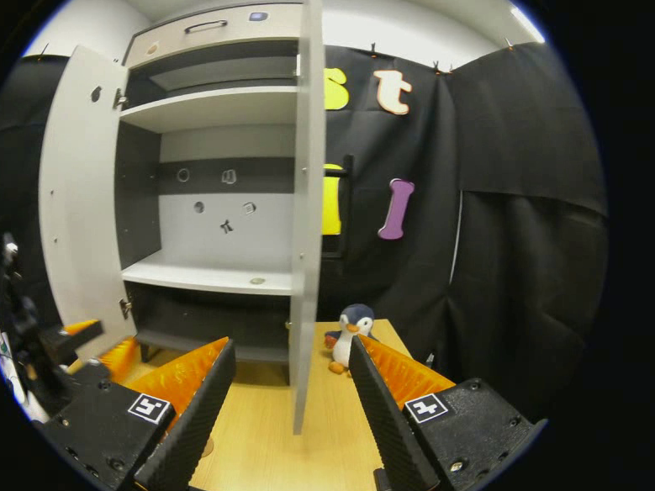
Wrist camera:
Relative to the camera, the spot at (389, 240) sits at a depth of 107.7 cm.
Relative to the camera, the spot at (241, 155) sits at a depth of 66.4 cm.
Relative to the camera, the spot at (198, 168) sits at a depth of 66.1 cm.
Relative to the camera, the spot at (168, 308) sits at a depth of 66.5 cm.
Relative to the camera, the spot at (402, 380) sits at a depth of 9.8 cm.
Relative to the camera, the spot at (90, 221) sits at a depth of 36.2 cm.
